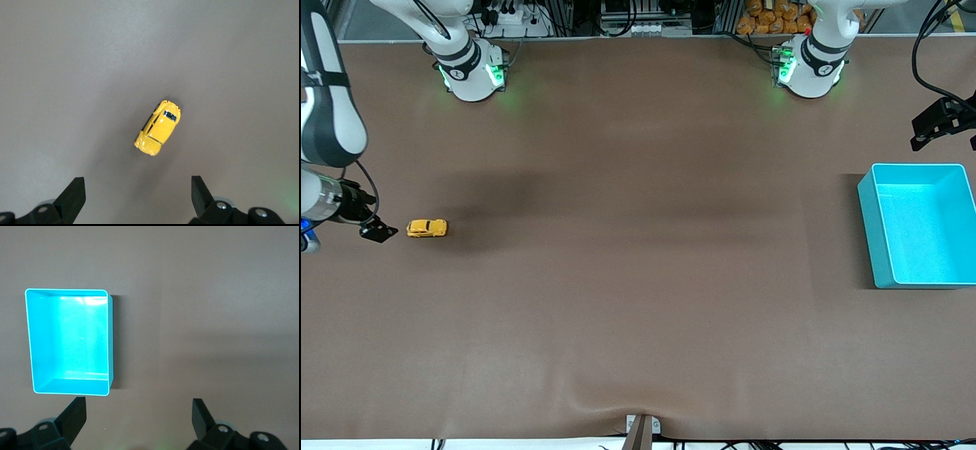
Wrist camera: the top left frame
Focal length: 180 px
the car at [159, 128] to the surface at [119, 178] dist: 13.9 centimeters
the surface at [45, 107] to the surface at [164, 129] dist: 21.5 centimeters
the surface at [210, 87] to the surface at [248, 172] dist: 21.0 centimeters
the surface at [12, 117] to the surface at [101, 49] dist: 20.0 centimeters
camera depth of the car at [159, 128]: 31.6 centimeters
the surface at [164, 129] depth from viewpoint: 31.7 centimeters
